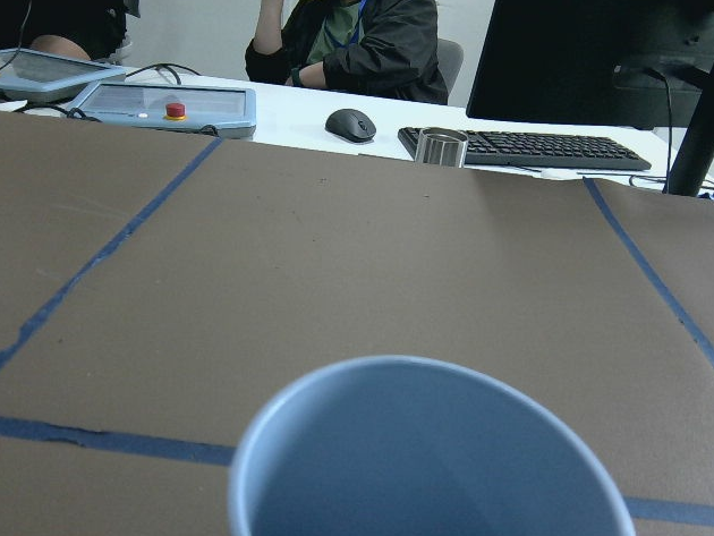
In the depth comparison of pixel column 355, row 479 and pixel column 545, row 239, the closer one is pixel column 355, row 479.
In the depth comparison of pixel column 375, row 401 and pixel column 245, row 485, the closer one is pixel column 245, row 485.
In the depth comparison of pixel column 546, row 343 and pixel column 445, row 196, the closer one is pixel column 546, row 343.
Between pixel column 375, row 401 and pixel column 181, row 437, the distance is 126 mm.
From the lens, pixel column 181, row 437 is about 234 mm away.
